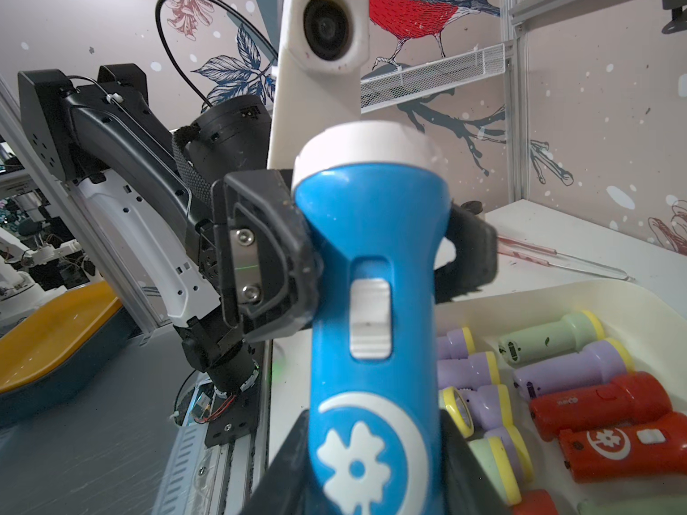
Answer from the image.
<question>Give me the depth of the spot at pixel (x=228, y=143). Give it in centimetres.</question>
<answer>around 21.1 cm</answer>
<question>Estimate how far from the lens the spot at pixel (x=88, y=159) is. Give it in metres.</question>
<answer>around 0.339 m</answer>
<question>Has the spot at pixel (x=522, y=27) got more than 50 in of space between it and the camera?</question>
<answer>no</answer>
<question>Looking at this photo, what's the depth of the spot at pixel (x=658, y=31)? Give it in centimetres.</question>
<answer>around 42.6 cm</answer>
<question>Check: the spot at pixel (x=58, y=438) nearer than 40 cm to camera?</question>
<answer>no</answer>
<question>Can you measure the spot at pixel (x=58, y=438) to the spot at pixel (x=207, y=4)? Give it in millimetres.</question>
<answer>around 753 mm</answer>
